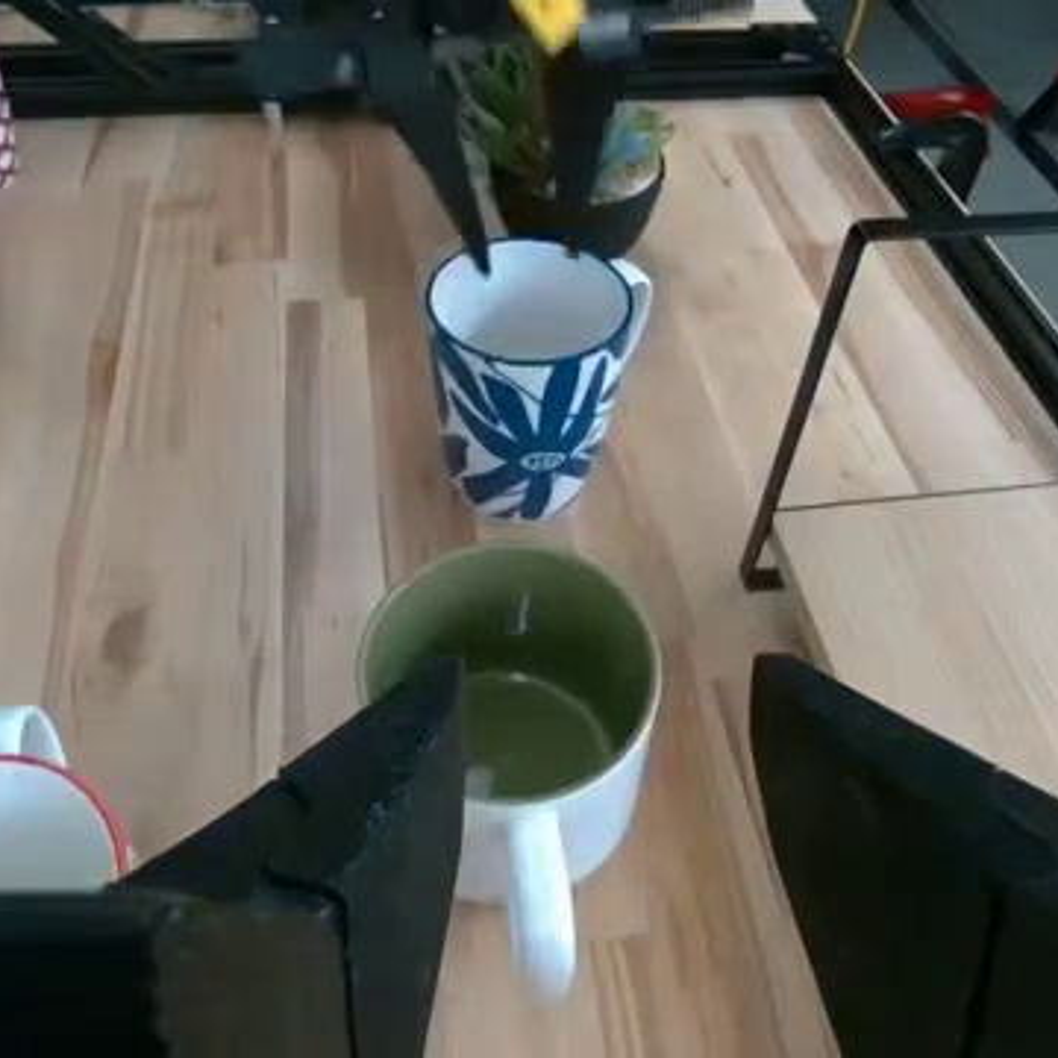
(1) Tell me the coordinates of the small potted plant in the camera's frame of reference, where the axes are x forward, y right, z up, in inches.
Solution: (20.2, -0.6, 9.7)
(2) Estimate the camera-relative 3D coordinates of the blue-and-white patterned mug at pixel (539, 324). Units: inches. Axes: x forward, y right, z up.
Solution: (16.1, 0.2, 3.5)
